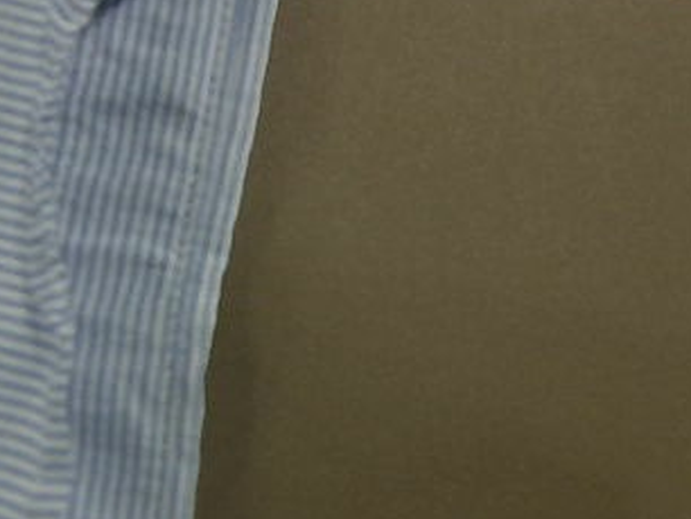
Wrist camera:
**Question:** How far does the camera sit from point [165, 470]?
**Answer:** Roughly 0.186 m

**Question:** What's the distance from my viewpoint to point [371, 447]?
**Answer:** Roughly 0.194 m

**Question:** how far point [353, 506] from point [371, 447]
**Answer:** Roughly 0.011 m

**Question:** From this vantage point, how far off is point [439, 186]?
**Answer:** Roughly 0.205 m

**Question:** In this image, is point [470, 62] over 0.4 m away from the camera?
**Answer:** No

